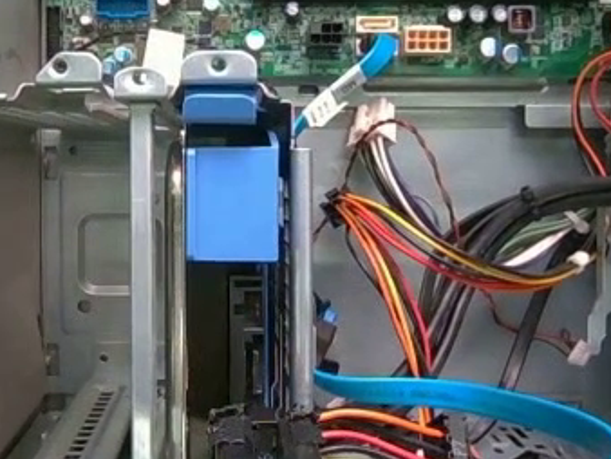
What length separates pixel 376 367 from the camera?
0.33 metres

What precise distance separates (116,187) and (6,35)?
8.6 centimetres

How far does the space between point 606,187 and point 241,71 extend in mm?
155

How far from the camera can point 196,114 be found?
0.516 ft

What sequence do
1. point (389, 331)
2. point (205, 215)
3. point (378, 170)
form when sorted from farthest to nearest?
point (389, 331), point (378, 170), point (205, 215)

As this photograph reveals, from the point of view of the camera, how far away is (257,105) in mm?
163

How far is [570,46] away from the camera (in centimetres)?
31.4

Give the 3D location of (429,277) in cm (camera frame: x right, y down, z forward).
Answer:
(4.6, 1.8, 28.2)

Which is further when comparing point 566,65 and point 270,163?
point 566,65

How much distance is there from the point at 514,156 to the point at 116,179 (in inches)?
6.95

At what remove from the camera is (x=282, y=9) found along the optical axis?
11.70 inches

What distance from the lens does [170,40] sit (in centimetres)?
25.0

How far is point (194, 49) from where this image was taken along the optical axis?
0.30m

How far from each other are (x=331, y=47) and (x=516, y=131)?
0.09 meters

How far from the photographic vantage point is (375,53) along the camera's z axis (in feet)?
0.91

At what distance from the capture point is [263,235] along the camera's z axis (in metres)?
0.17

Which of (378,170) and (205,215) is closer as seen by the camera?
(205,215)

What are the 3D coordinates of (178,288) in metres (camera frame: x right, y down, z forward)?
(-0.030, 0.014, 0.170)

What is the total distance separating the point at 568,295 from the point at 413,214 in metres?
0.09

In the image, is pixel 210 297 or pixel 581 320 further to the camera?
pixel 581 320

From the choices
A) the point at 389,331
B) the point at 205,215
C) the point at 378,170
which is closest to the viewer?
the point at 205,215

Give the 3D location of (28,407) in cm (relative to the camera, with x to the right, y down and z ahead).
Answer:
(-10.9, 7.0, 27.5)

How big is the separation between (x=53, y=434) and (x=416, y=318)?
5.35 inches
